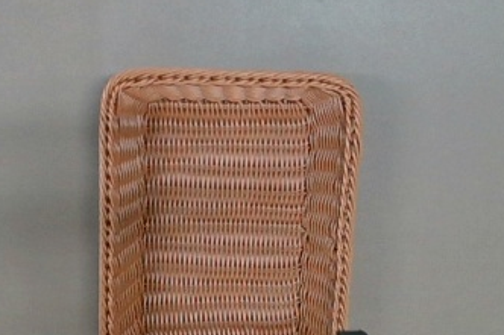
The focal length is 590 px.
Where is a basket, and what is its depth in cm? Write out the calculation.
Pixel: (231, 165)
Edge pixels: (102, 238), (351, 238)
Span in the image = 351 − 102 = 249 px
Physical span ≈ 23.8 cm
Distance = focal length × physical span ÷ span in the image = 590 × 23.8 ÷ 249 = 56.4 cm
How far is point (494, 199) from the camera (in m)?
0.612
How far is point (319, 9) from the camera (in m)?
0.588
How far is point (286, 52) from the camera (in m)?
0.595
